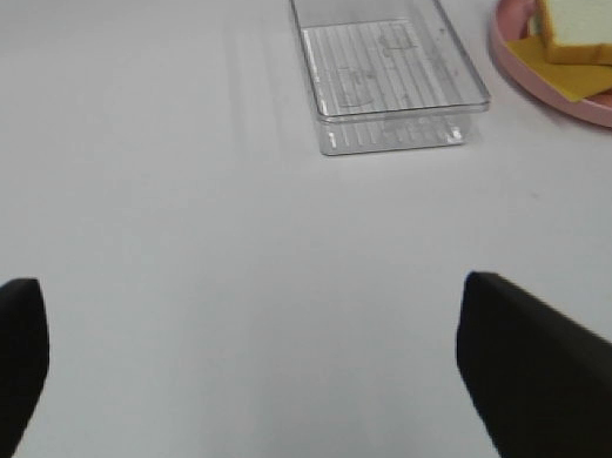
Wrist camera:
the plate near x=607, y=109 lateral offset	0.287 meters to the right
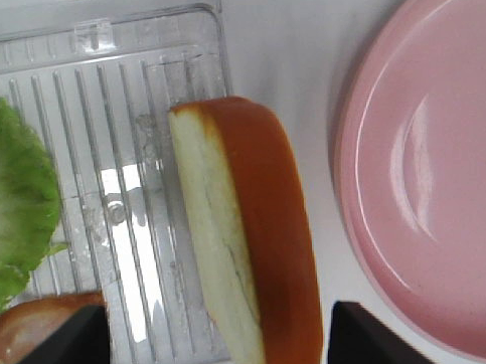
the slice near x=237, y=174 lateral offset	0.006 meters to the right
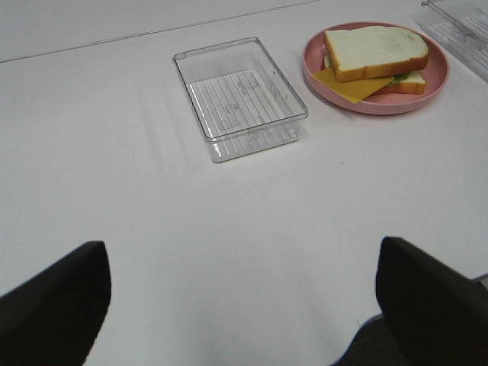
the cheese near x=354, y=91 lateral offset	0.160 meters to the right
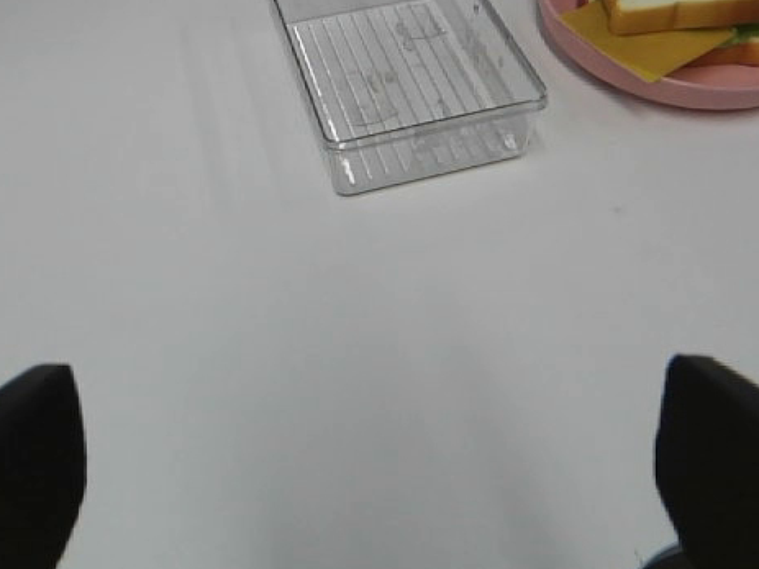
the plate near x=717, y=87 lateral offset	0.217 meters to the right
